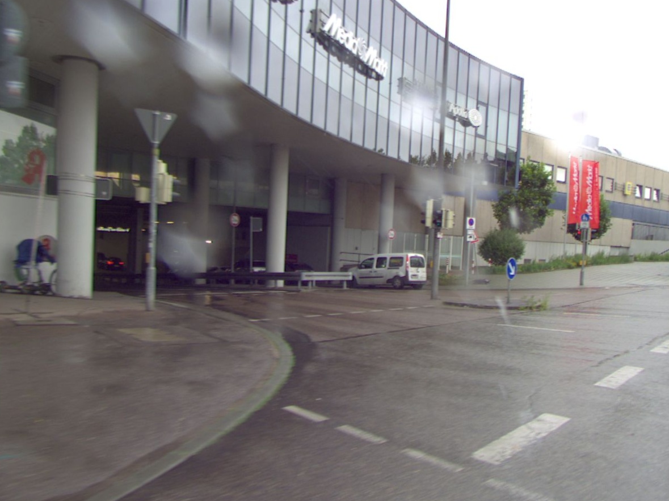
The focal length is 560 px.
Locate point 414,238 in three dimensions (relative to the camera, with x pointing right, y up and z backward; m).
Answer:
(5.46, 0.77, -38.31)

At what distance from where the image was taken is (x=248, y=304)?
49.1 feet

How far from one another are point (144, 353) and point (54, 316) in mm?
3586

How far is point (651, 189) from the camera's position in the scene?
6653 centimetres

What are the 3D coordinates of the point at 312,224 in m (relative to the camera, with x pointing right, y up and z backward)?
(-1.43, 1.65, -37.97)

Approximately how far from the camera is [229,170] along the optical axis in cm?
3196

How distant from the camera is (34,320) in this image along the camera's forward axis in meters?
8.77

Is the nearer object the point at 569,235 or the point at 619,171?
the point at 569,235

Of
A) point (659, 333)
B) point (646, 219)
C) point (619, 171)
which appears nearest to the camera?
point (659, 333)

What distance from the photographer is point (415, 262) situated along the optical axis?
90.7 ft

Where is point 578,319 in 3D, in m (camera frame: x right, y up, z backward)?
(5.34, -1.46, -12.27)

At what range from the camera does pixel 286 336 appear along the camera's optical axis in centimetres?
888

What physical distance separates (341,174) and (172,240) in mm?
37421

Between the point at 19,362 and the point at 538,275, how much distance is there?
94.0 feet

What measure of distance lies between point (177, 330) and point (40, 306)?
3.47m

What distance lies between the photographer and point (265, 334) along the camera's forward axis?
9024 mm

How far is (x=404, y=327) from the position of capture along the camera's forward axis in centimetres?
1058

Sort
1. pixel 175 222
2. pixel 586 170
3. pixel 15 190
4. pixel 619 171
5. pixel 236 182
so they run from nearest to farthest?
pixel 15 190 → pixel 236 182 → pixel 586 170 → pixel 175 222 → pixel 619 171

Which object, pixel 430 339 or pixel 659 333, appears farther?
pixel 659 333

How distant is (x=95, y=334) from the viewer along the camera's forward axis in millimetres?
8047

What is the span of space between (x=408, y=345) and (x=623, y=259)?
3832cm

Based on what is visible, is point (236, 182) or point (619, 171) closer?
point (236, 182)

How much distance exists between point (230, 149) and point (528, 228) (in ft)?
80.2
